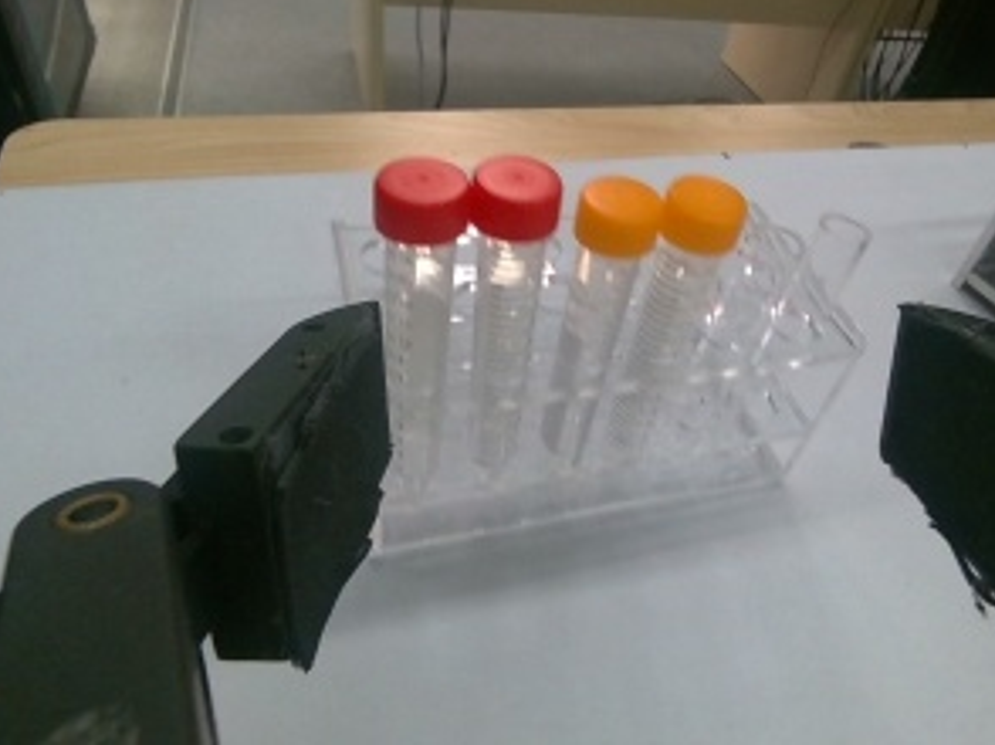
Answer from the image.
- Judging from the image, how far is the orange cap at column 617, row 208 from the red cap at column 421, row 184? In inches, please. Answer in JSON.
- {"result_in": 1.8}
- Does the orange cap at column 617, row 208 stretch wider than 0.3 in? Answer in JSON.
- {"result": true}
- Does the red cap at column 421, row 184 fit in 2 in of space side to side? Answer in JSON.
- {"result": true}
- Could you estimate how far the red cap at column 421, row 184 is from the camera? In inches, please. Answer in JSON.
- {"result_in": 6.2}
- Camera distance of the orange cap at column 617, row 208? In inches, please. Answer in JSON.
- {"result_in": 6.8}
